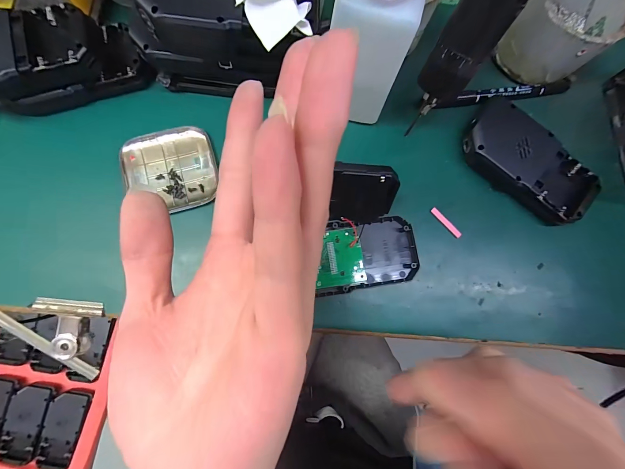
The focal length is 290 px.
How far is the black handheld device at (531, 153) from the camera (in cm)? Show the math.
Edge pixels: (471, 121), (587, 210)
Real span parallel to the image plane ≈ 12.3 cm
Span in pixels = √((587 − 471)² + (210 − 121)²) = 146 px
Depth = focal length × real span / span in pixels = 290 × 12.3 / 146 = 24.4 cm
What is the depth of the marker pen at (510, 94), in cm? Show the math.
Edge pixels: (438, 102), (570, 85)
Real span parallel to the image plane ≈ 12.0 cm
Span in pixels = √((570 − 438)² + (102 − 85)²) = 133 px
Depth = focal length × real span / span in pixels = 290 × 12.0 / 133 = 26.2 cm
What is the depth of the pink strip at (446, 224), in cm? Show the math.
Edge pixels: (432, 208), (460, 237)
Real span parallel to the image plane ≈ 3.5 cm
Span in pixels = √((460 − 432)² + (237 − 208)²) = 40 px
Depth = focal length × real span / span in pixels = 290 × 3.5 / 40 = 25.4 cm
